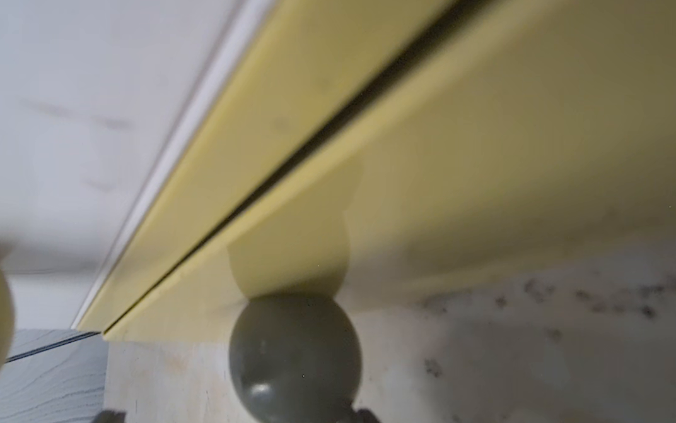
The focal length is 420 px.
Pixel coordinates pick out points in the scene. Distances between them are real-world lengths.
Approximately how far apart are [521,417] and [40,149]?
9.5 cm

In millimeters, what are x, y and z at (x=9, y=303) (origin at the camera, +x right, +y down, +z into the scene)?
(-52, 14, 58)

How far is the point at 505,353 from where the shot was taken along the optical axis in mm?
98

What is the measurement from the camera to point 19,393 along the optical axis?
503 mm

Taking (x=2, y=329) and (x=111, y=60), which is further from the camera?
(x=2, y=329)

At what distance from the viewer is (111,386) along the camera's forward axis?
0.449m

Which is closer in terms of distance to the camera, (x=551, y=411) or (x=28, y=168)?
(x=28, y=168)

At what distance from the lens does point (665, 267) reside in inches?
3.03

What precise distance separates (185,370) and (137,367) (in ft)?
0.469

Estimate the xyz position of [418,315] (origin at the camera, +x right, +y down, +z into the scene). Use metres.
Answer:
(0.018, 0.023, 0.115)

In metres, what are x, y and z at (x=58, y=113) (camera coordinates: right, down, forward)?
(-0.027, -0.009, 0.035)

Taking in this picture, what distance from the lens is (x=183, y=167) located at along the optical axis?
0.148 feet

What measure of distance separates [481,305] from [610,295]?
0.079 feet

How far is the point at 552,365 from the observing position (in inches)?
3.56

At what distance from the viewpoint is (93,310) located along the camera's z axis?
0.362 ft

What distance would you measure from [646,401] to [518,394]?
0.068 feet

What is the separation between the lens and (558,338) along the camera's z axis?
0.090 m

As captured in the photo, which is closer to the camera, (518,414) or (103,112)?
(103,112)

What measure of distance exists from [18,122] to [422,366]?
0.335 feet

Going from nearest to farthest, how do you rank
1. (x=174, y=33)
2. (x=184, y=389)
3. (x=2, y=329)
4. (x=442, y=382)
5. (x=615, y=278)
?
(x=174, y=33), (x=2, y=329), (x=615, y=278), (x=442, y=382), (x=184, y=389)

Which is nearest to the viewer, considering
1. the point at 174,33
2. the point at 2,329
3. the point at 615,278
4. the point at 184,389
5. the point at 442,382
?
the point at 174,33

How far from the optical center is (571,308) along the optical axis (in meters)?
0.088
